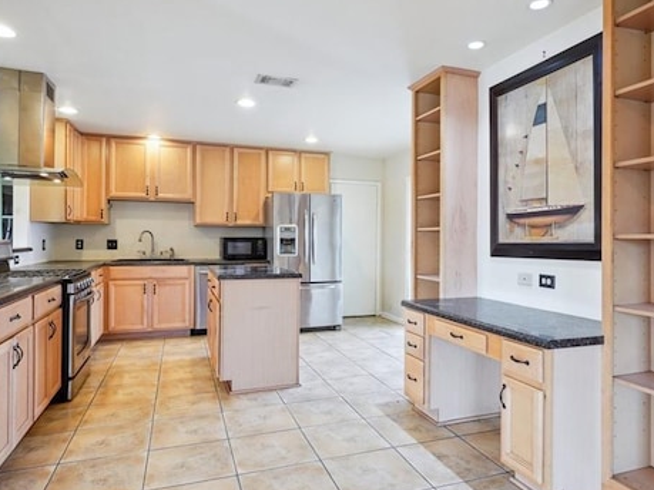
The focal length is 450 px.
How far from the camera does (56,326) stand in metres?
3.26

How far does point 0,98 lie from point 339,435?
334 cm

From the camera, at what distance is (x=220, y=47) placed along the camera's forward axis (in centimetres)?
294

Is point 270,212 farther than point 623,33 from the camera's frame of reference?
Yes

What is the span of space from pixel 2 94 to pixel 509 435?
3990 millimetres

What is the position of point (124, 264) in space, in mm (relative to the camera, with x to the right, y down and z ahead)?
(-2333, 220, 5332)

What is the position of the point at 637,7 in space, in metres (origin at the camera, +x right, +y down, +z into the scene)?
(1.42, -1.08, 1.99)

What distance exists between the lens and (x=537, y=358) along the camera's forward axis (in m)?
1.98

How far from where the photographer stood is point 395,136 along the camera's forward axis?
5407 millimetres

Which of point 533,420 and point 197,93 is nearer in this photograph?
point 533,420

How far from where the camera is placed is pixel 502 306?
9.30ft

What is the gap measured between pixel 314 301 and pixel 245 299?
88.8 inches

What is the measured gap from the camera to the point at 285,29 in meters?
2.67

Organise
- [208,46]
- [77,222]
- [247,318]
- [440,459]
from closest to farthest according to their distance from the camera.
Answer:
[440,459]
[208,46]
[247,318]
[77,222]

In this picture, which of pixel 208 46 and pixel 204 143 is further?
pixel 204 143

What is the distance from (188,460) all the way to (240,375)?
1.10 meters

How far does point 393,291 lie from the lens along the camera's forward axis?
655 cm

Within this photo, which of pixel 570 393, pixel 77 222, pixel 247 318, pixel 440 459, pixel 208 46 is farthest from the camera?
pixel 77 222

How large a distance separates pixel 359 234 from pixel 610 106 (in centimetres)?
488

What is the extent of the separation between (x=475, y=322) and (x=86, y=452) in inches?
89.5

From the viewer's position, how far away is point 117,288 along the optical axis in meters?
5.27

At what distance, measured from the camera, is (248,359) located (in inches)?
141

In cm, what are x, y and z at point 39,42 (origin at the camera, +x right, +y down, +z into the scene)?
(-180, -128, 290)
